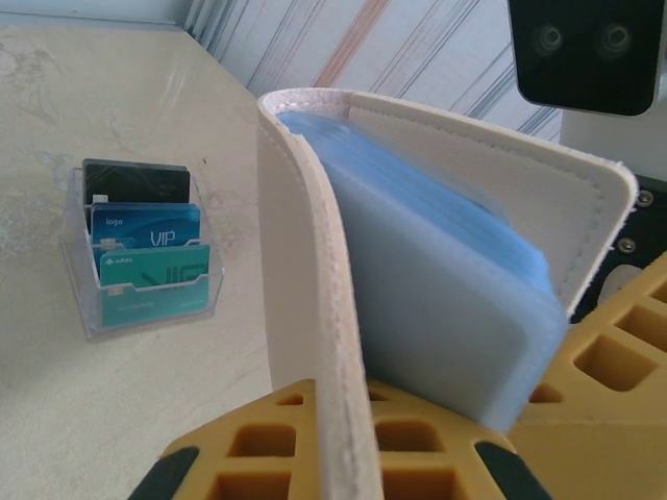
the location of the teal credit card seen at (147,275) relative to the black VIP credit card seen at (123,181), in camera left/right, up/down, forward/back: 24 mm right, 75 mm down and 9 mm back
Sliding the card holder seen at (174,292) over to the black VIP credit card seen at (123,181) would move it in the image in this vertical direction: up.
